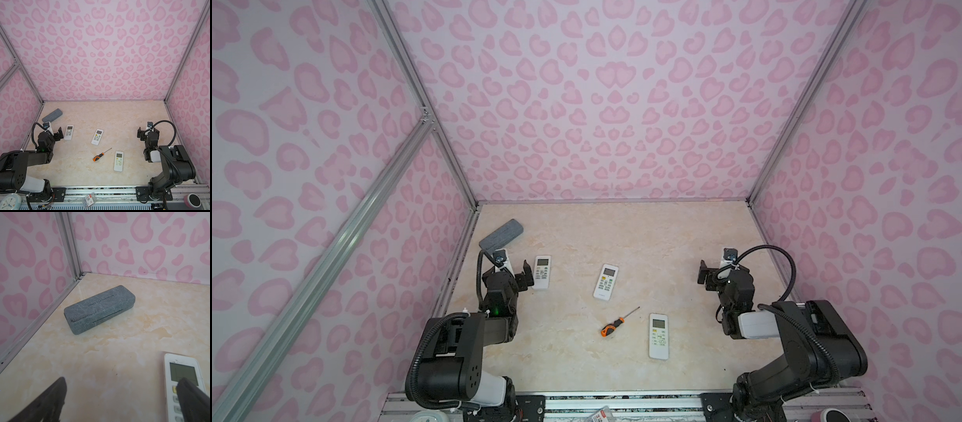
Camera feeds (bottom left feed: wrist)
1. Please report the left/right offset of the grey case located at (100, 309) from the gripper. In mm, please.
It comes to 43 millimetres left.
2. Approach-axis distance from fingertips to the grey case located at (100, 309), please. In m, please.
0.170 metres along the approach axis.
